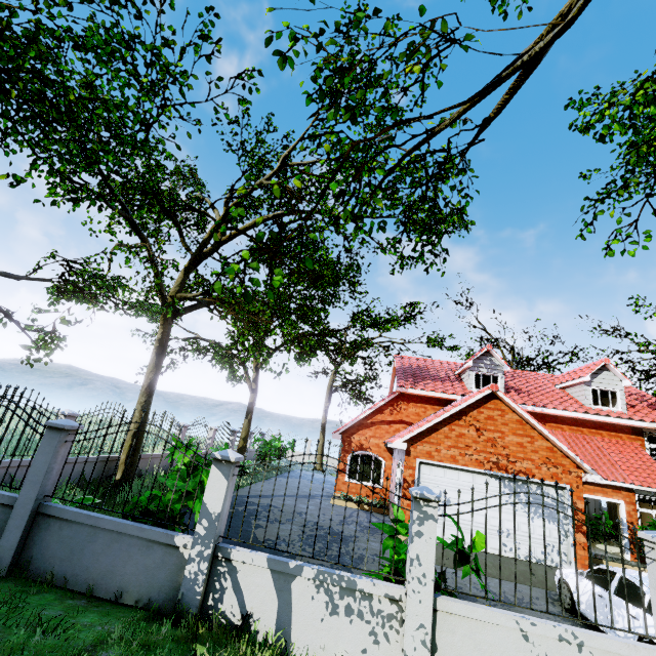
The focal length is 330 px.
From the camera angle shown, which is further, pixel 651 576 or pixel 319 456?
pixel 319 456

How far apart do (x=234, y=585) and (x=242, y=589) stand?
141 millimetres

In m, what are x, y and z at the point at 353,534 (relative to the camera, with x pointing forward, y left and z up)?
(11.68, -0.89, -7.35)

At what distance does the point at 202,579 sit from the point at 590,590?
8503mm

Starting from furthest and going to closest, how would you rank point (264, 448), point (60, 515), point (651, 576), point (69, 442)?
1. point (264, 448)
2. point (69, 442)
3. point (60, 515)
4. point (651, 576)

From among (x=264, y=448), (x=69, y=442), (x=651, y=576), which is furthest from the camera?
(x=264, y=448)

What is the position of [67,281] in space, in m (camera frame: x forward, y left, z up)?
(5.05, 4.02, 0.72)

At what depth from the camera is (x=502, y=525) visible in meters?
11.3

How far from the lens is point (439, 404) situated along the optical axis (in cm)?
1841

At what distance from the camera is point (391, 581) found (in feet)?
17.6

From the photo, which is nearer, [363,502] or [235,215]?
[235,215]

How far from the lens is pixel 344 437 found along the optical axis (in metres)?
18.4

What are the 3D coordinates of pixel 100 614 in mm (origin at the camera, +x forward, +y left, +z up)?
(4648, 3218, -4060)

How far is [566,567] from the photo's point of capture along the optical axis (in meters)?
10.7

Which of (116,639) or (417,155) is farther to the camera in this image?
(417,155)

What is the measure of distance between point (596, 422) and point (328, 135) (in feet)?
68.6

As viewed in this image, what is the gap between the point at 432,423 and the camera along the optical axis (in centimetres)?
1223

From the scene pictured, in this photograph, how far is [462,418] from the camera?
12445 millimetres

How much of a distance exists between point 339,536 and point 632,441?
16.2m

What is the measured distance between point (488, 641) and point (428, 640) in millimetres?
811

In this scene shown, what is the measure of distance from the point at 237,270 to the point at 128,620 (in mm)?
5080

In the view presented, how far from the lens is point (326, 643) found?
182 inches

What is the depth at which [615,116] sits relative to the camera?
14.3 ft
